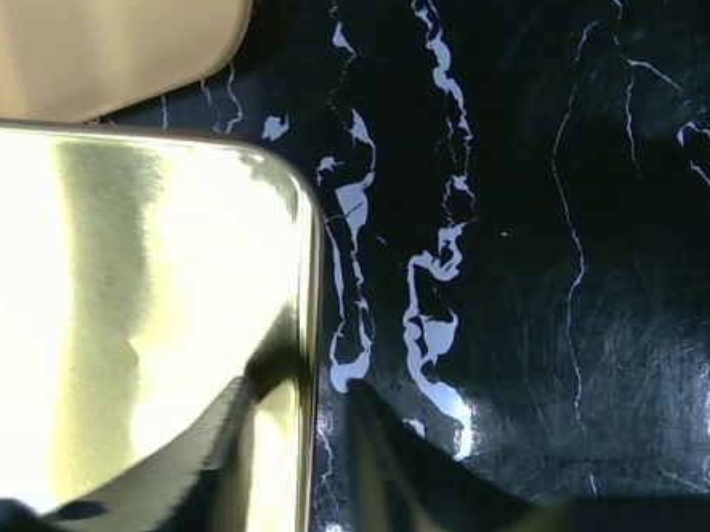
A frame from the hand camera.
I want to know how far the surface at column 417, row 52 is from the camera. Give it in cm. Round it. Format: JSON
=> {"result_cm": 23}
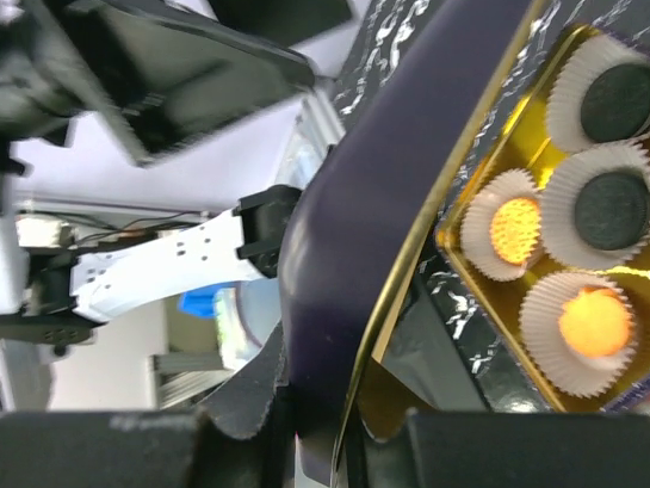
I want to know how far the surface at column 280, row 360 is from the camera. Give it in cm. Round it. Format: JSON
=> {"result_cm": 10}
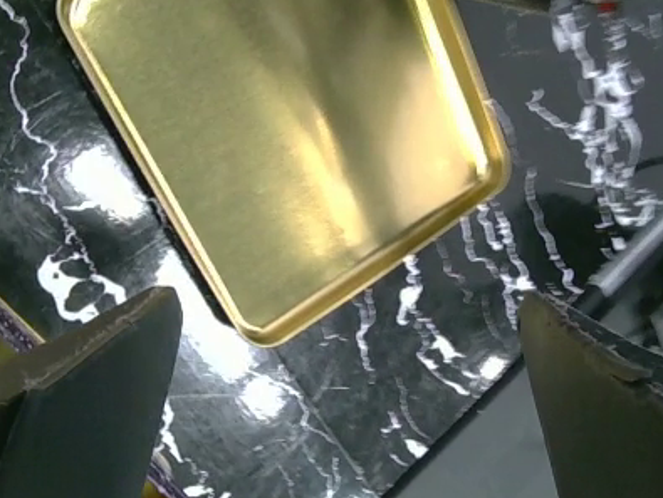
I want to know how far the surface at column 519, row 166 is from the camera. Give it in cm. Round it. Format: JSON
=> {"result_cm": 38}
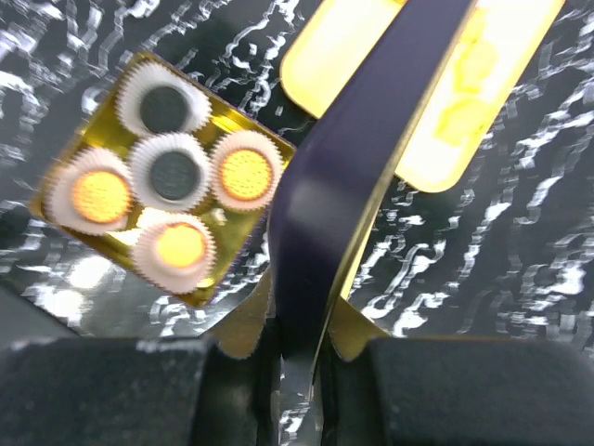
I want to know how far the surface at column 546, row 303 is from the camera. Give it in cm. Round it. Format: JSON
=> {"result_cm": 42}
